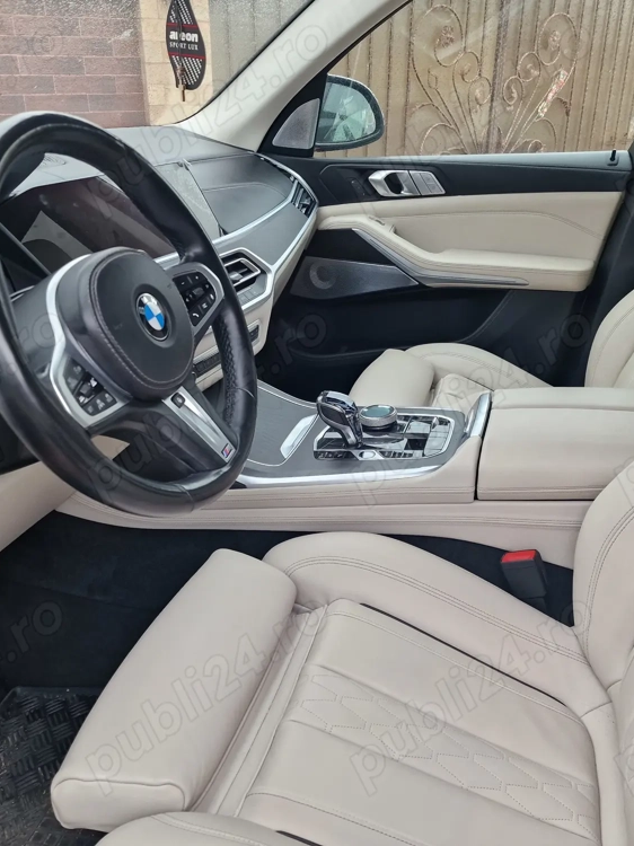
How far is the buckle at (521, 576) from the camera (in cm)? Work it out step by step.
Opposite edges: (531, 549), (542, 611)
Actual size ≈ 8.0 cm
Size in the image = sqrt((542 - 531)^2 + (611 - 549)^2) = 63 px
Focal length ≈ 750 px
Depth = focal length * actual size / size in the image = 750 * 8.0 / 63 = 95.2 cm
